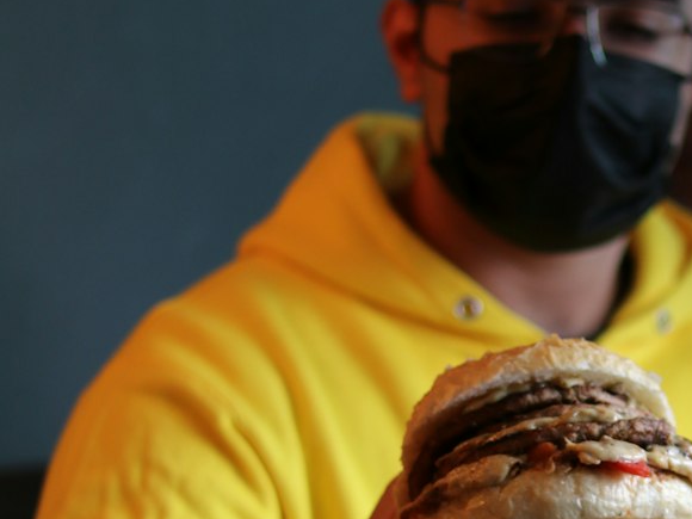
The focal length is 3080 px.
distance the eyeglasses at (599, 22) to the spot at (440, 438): 0.44m.
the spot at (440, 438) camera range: 1.53m.
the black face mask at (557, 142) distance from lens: 1.85m.
